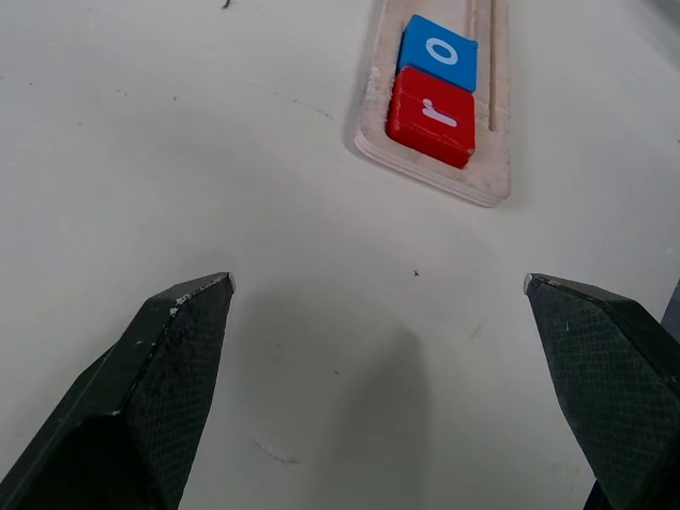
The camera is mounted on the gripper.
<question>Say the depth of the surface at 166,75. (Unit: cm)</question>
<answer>12.7 cm</answer>
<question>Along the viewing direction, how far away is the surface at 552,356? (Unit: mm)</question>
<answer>89 mm</answer>
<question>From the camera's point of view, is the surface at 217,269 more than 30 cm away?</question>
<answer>no</answer>
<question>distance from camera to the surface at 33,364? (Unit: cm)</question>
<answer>8.5 cm</answer>
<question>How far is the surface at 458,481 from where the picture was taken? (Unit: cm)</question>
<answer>10.6 cm</answer>
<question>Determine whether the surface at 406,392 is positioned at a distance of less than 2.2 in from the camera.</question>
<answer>no</answer>
